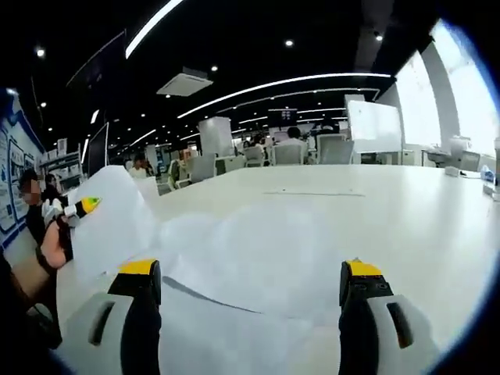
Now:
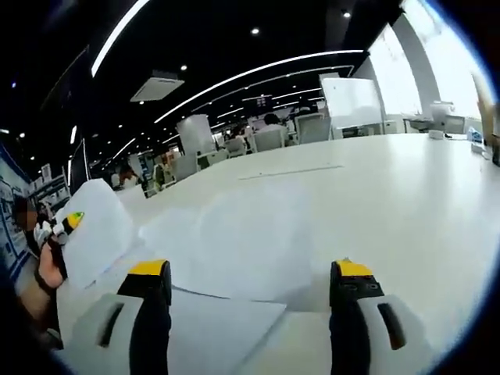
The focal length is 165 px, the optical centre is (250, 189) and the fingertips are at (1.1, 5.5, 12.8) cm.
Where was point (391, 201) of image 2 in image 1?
[403, 234]
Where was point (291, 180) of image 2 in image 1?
[313, 201]
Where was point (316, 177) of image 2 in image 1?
[337, 202]
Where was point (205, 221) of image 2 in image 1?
[225, 230]
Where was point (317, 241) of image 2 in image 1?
[335, 264]
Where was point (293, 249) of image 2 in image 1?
[311, 269]
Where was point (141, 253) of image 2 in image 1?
[158, 253]
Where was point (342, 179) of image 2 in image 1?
[359, 205]
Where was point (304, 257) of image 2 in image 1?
[321, 277]
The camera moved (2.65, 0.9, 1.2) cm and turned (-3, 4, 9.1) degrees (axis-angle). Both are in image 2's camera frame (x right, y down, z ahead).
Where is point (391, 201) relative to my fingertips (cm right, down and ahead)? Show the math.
In image 1: (403, 234)
Lens distortion: too large to triangulate
Depth by eye ~ 16.5 cm
Right of the camera ~ 19.6 cm
Down from the camera ~ 1.6 cm
From the fingertips = (right, down, depth) - fingertips = (19.6, 1.6, 16.5) - (1.1, 5.5, 12.8) = (18.5, -3.9, 3.7) cm
Would the fingertips close on that exact spot? no
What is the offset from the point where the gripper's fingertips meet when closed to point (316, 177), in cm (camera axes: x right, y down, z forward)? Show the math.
In image 1: (337, 202)
Lens distortion: small
Without the rotation = (337, 202) rotated by (3, -4, -9.1) degrees = (323, 181)
Shift in x = 323 - 316 = 7 px, too small to triangulate
Depth by eye ~ 33.4 cm
Right of the camera ~ 14.3 cm
Down from the camera ~ -2.6 cm
From the fingertips = (right, down, depth) - fingertips = (14.3, -2.6, 33.4) - (1.1, 5.5, 12.8) = (13.2, -8.1, 20.6) cm
Would the fingertips close on that exact spot? no
